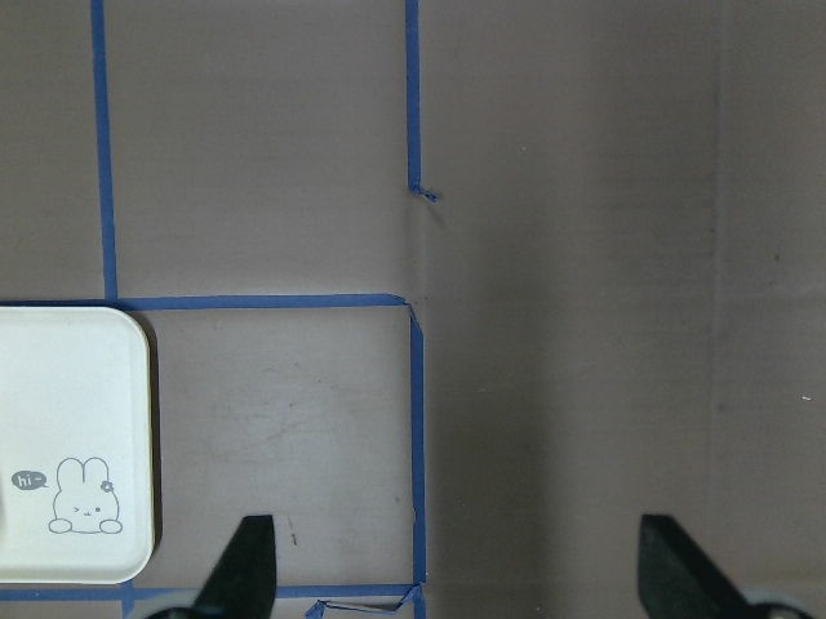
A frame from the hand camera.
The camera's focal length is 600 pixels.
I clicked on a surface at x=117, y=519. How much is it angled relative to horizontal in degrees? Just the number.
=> 1
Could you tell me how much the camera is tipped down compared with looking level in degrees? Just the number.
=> 86
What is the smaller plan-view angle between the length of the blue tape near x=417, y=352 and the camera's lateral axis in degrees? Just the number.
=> 89
